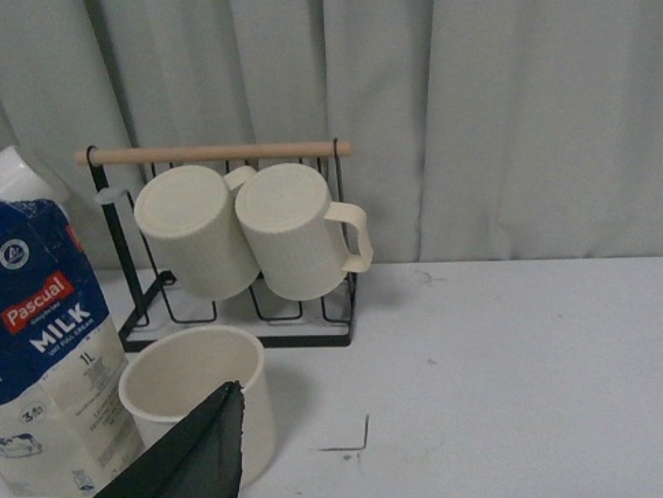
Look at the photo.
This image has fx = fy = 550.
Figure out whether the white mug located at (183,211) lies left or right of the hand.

left

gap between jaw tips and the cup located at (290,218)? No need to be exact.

34 cm

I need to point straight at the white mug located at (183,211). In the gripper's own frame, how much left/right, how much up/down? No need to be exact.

18 cm to the left; 11 cm down

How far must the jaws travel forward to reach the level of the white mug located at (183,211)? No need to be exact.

31 cm

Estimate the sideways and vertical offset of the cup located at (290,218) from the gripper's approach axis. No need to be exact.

9 cm to the left; 11 cm down

